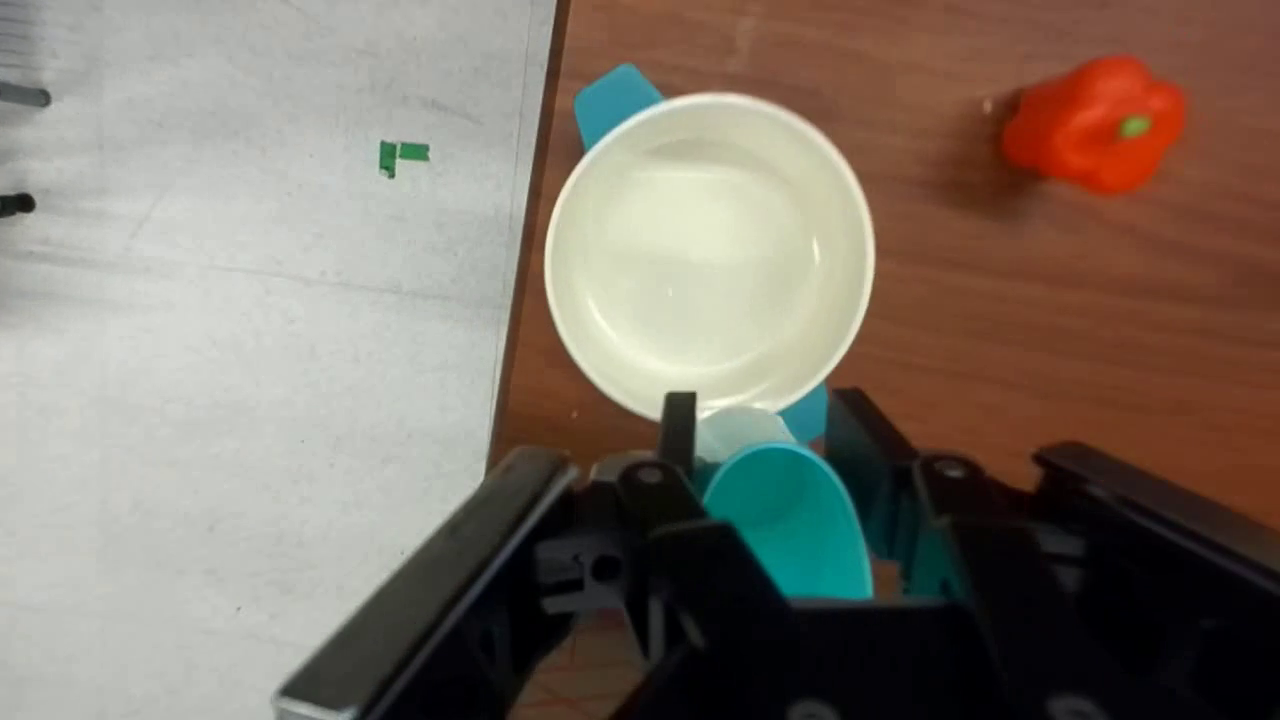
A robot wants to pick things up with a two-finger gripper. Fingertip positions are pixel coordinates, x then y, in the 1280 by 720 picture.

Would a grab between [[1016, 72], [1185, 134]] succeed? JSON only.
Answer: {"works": true}

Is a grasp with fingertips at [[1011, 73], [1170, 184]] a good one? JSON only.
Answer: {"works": true}

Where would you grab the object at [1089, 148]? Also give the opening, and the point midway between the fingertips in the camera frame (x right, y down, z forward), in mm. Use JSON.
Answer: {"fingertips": [[1087, 33], [1094, 222]], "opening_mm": 72, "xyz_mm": [178, -91, 289]}

